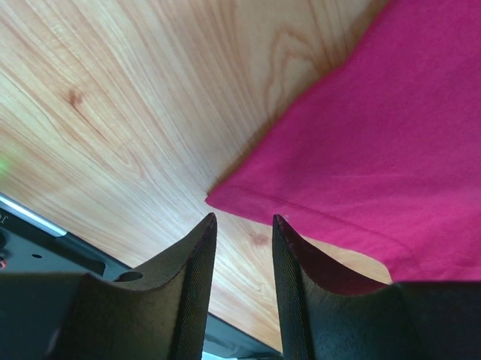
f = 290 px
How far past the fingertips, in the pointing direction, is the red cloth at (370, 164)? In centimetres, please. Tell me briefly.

Approximately 1.0 centimetres.

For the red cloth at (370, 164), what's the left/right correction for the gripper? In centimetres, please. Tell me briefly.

Something like 5.7 centimetres right.

